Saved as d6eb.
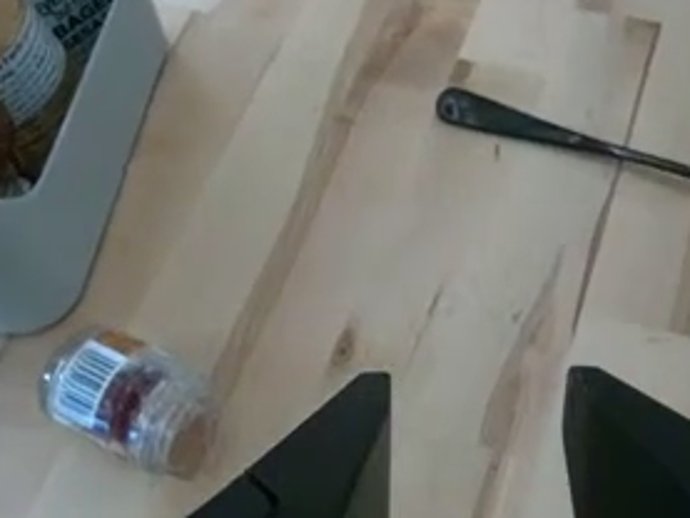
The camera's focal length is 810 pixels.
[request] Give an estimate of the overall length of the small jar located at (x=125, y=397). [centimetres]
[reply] 6.2 cm.
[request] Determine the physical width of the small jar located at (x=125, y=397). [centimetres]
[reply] 3.7 cm.
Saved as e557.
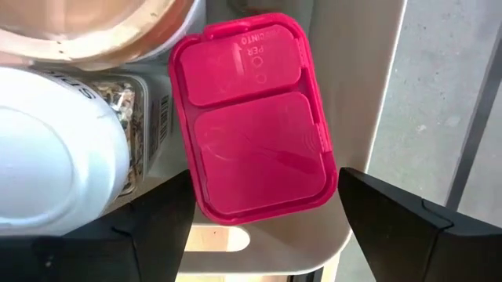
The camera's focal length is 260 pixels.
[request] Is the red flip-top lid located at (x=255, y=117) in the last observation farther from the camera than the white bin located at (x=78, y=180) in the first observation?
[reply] No.
